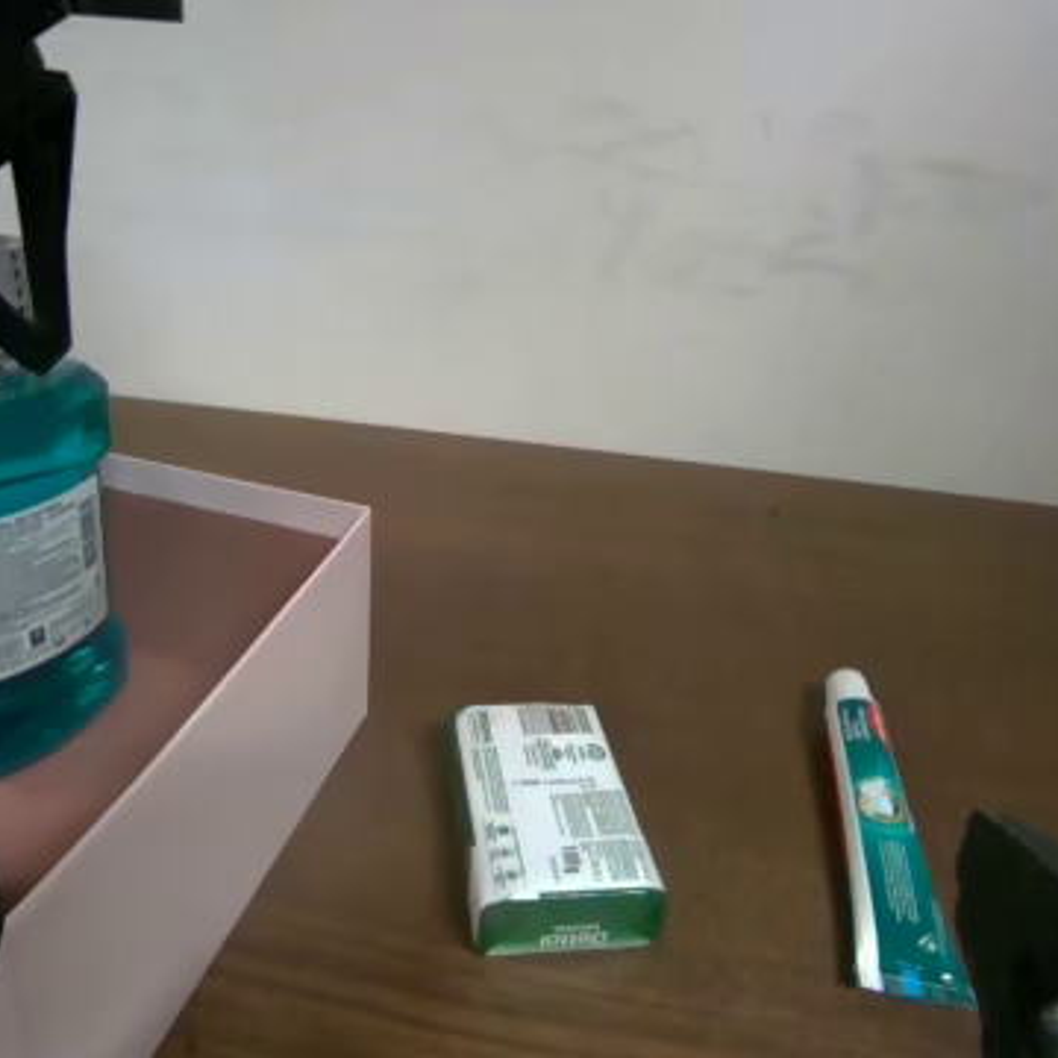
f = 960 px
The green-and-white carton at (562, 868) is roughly 5.3 centimetres across.
